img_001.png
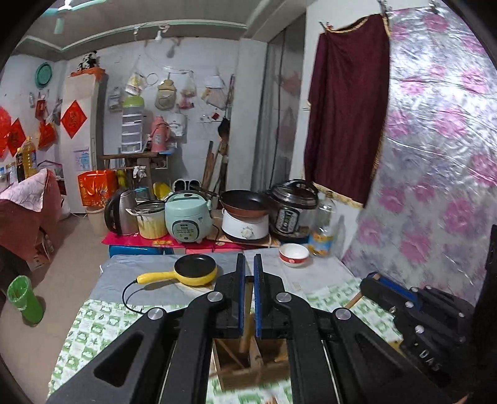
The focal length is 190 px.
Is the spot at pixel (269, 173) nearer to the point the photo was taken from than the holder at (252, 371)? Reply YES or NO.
NO

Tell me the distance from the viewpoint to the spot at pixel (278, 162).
2.3 m

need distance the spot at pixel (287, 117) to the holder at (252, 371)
2.4 m

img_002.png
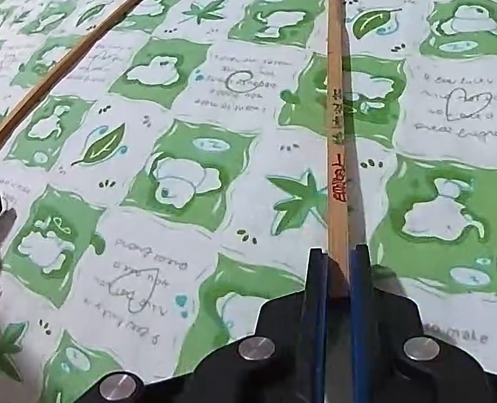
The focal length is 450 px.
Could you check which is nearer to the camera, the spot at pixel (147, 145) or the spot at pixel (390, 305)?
The spot at pixel (390, 305)

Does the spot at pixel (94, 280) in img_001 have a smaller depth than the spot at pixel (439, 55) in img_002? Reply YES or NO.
NO

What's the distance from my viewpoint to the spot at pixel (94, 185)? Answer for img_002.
0.2 m

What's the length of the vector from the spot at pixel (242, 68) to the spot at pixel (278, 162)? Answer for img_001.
1.2 m

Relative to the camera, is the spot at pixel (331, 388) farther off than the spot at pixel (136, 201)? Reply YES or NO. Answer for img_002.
NO

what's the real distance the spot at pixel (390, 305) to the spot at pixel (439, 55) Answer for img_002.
0.1 m

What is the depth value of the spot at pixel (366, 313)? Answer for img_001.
0.5 m

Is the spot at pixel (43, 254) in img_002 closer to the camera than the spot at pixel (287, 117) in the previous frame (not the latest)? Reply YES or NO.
YES

